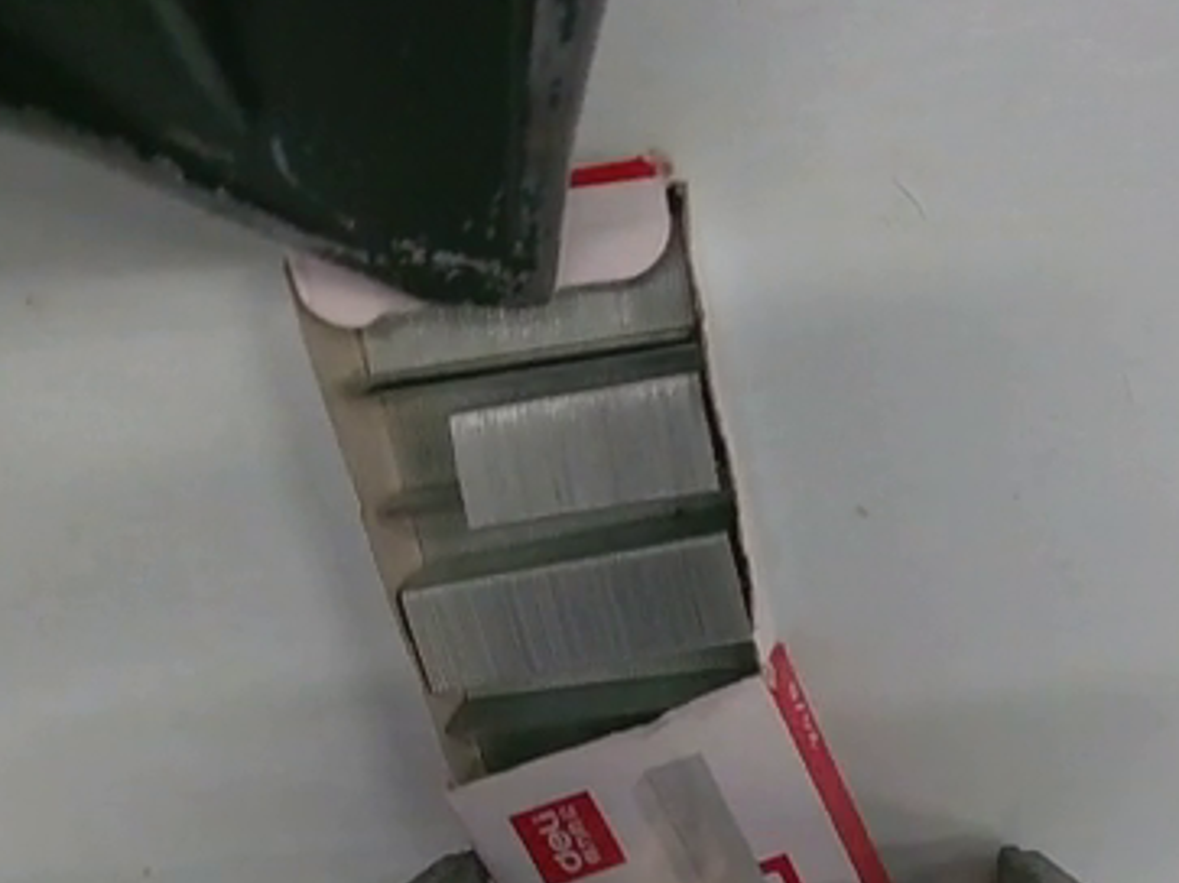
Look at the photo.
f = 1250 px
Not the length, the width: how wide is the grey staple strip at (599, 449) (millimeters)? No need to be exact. Roughly 11 mm.
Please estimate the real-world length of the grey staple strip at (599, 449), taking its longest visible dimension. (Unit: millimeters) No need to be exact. Roughly 24 mm.
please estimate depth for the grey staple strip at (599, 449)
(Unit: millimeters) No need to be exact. Roughly 114 mm.
